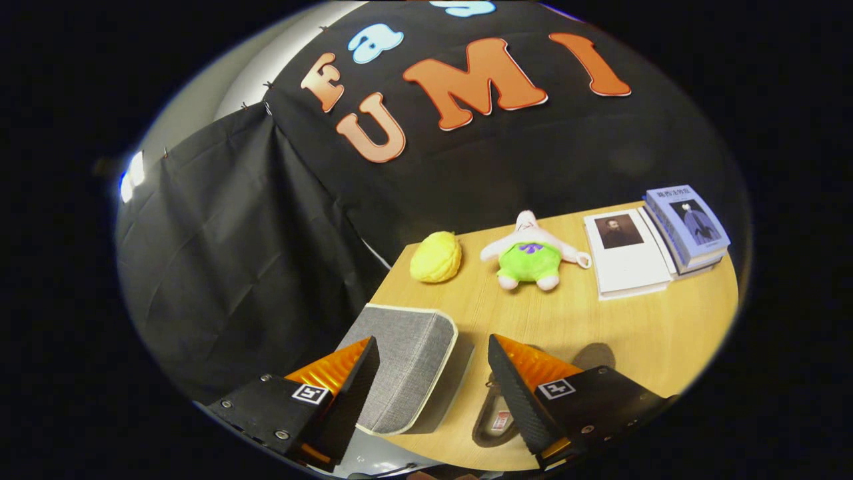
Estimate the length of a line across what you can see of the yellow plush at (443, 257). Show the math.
True size ≈ 14.8 cm
Edges: (412, 257), (462, 257)
Size in the image = 462 - 412 = 50 px
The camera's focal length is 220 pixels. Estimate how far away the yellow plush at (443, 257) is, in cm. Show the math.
Distance = focal length × true size / size in the image = 220 × 14.8 / 50 = 65.1 cm
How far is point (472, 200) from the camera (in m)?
0.787
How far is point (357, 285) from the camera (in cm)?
108.4
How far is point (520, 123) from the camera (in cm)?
51.0
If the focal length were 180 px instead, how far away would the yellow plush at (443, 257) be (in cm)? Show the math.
Distance = focal length × true size / size in the image = 180 × 14.8 / 50 = 53.3 cm
